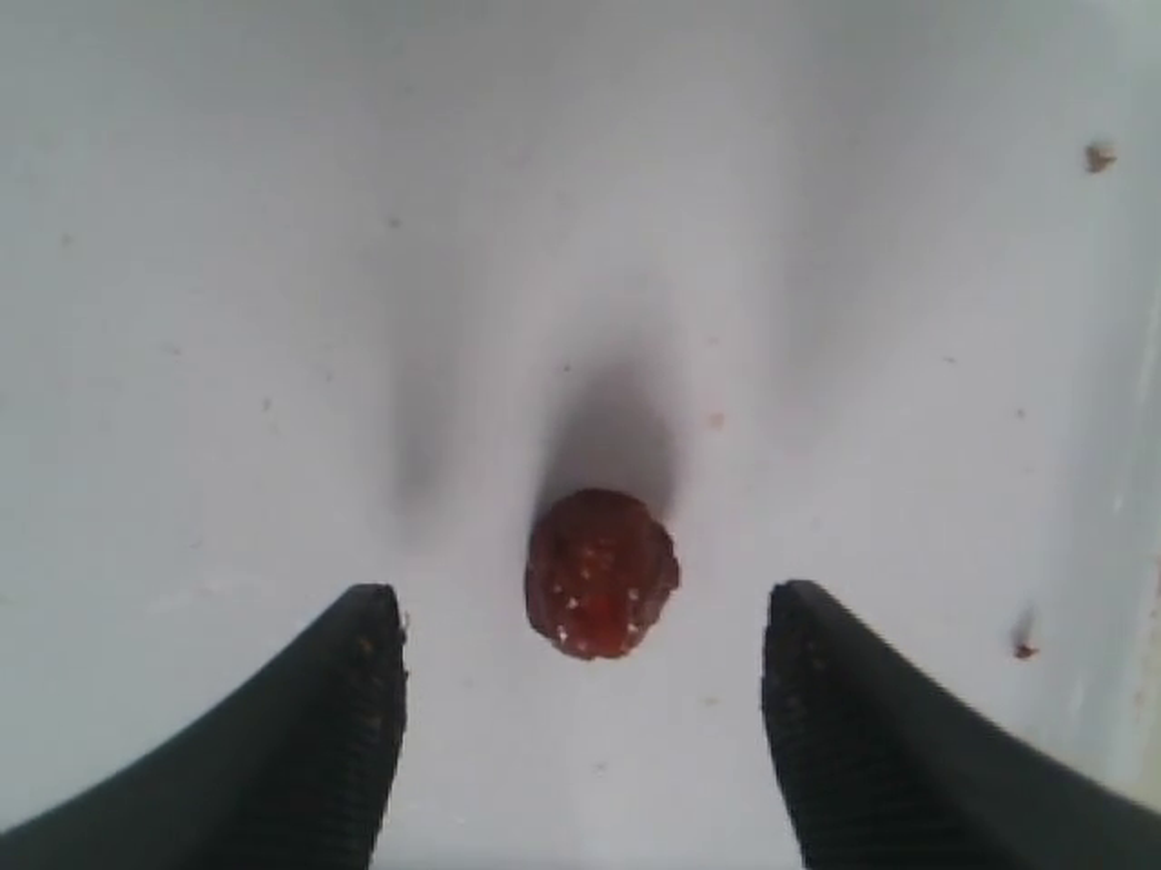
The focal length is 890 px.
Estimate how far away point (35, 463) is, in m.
0.132
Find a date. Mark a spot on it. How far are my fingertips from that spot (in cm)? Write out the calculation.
Where the fingertips would meet: at (589, 649), depth ≈ 12.0 cm
Date: at (599, 571), depth ≈ 12.3 cm
Forward = object depth - fingertip depth = 12.3 - 12.0 = 0.3 cm
Right of the fingertips ≈ 0.1 cm
Down from the fingertips ≈ -1.0 cm
Straight-line distance = sqrt(forward^2 + right^2 + down^2) = sqrt(0.3^2 + 0.1^2 + (-1.0)^2) = 1.0 cm
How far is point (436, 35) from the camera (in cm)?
13.0
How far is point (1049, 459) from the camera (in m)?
0.150
